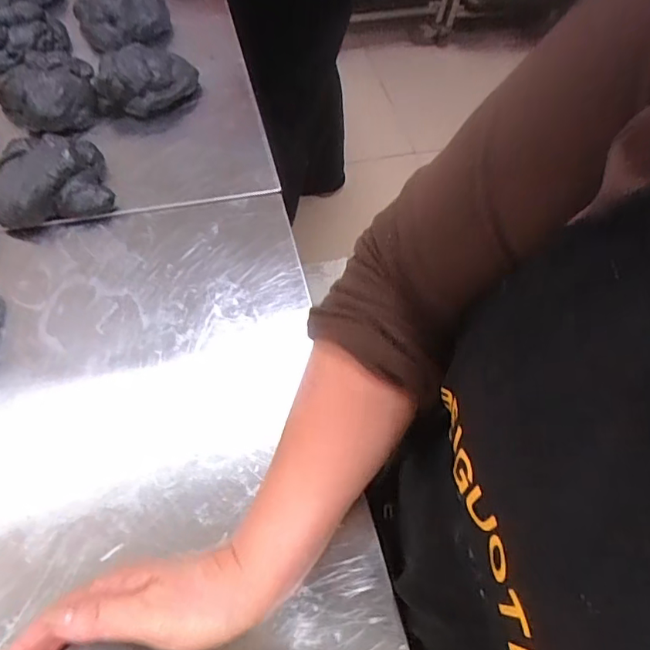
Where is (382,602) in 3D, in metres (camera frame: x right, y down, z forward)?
(0.038, 0.182, 0.348)

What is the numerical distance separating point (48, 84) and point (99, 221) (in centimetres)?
15.8

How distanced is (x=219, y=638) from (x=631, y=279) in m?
0.249

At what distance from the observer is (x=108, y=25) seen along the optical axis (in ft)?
1.935

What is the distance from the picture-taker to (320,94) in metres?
1.143

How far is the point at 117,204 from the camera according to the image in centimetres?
48.8

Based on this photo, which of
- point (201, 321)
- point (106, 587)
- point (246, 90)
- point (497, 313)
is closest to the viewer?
point (497, 313)

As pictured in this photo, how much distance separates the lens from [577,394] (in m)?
0.184

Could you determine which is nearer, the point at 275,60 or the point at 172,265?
the point at 172,265

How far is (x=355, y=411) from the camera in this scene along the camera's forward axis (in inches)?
11.81

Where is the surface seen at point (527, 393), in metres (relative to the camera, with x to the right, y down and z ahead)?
(0.076, 0.026, 0.199)

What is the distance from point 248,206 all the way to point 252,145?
0.075 meters

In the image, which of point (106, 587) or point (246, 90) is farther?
point (246, 90)

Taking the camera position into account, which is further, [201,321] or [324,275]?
[324,275]

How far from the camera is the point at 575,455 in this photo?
18.5cm

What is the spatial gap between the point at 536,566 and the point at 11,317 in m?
0.422

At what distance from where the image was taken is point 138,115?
552 millimetres

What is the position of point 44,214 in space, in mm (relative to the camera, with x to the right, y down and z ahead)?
(-246, -97, 463)

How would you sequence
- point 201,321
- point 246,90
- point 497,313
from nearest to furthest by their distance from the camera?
point 497,313
point 201,321
point 246,90

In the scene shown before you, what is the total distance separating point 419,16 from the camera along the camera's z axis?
2238 mm

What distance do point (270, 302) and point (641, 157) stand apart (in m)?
0.332

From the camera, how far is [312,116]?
1.242m

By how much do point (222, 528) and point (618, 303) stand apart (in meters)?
0.294
